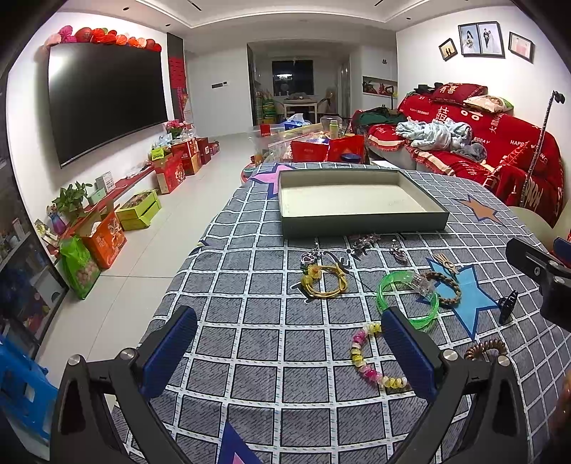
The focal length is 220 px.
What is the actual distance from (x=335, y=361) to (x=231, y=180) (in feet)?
7.167

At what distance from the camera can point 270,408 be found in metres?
0.138

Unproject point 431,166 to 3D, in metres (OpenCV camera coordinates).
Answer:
(1.019, -0.552, 1.257)

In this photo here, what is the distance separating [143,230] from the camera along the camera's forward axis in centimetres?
145.1

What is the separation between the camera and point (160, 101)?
6.719ft

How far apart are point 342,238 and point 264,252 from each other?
4.48 inches

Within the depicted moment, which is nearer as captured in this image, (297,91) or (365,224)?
(365,224)

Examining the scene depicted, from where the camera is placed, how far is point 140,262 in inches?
45.15

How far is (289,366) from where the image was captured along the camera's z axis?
0.170 metres

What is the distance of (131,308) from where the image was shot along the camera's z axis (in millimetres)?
863

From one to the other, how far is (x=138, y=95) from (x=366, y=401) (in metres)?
2.887

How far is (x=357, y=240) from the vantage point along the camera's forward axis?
30.8cm

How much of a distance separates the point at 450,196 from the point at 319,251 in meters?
0.413

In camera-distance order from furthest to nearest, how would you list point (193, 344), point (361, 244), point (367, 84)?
point (367, 84) → point (361, 244) → point (193, 344)

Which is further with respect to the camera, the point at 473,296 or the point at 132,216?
the point at 132,216

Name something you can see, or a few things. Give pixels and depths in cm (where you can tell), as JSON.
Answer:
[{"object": "pink-and-yellow bead bracelet", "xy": [371, 361]}, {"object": "yellow cord bracelet", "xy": [325, 280]}, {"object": "green bangle", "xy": [407, 300]}, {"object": "shallow grey-green box", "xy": [360, 223], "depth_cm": 30.4}]

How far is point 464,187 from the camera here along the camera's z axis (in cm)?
49.4

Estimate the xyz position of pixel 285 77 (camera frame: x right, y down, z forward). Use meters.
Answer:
(-0.073, -4.374, 4.558)
